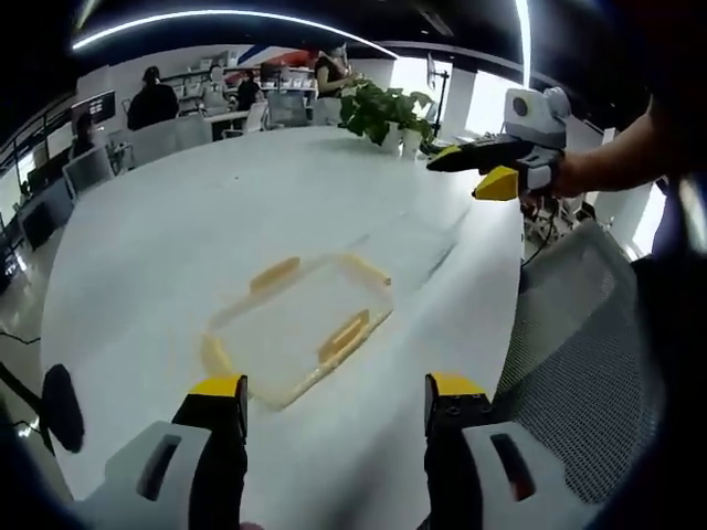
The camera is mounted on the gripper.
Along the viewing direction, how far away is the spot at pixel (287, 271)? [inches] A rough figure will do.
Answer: 10 inches
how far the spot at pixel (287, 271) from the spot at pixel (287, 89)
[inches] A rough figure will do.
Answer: 209 inches
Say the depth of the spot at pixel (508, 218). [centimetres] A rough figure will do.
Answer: 52 centimetres
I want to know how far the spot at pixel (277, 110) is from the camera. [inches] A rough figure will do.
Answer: 92 inches
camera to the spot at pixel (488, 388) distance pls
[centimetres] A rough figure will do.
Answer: 17 centimetres
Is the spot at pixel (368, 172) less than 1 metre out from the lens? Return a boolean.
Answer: true
